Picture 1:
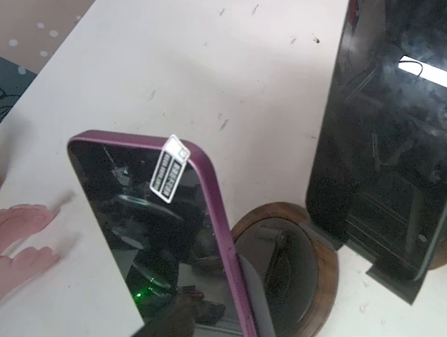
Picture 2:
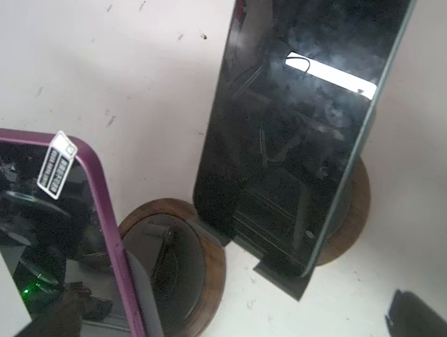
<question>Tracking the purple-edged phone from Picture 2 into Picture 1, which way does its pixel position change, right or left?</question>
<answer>right</answer>
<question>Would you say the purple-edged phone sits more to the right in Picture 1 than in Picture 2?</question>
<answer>yes</answer>
